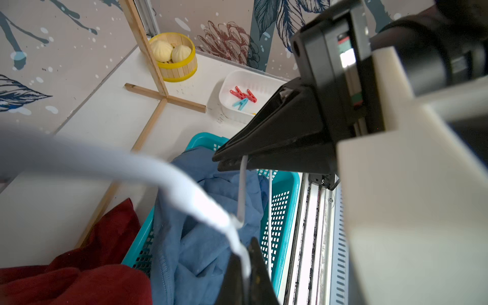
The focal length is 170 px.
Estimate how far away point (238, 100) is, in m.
0.591
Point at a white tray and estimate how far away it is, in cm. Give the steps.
Position in the image: (263, 85)
Endpoints: (224, 114), (260, 74)
Apparent span = sqrt((260 - 224)^2 + (114 - 74)^2) = 54 px
Physical span ≈ 18.2 cm
Distance from the camera = focal length * physical span / apparent span = 170 * 18.2 / 54 = 57.3 cm
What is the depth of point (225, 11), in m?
0.596
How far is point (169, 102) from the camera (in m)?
0.562
